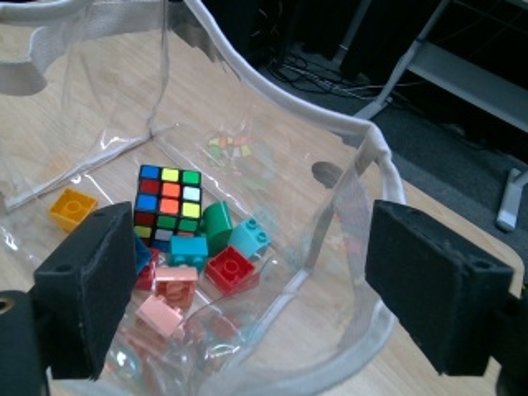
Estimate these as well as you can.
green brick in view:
yes
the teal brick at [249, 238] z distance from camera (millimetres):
330
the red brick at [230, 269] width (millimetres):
36
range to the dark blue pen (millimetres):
no dark blue pen in view
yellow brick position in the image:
[71, 207]
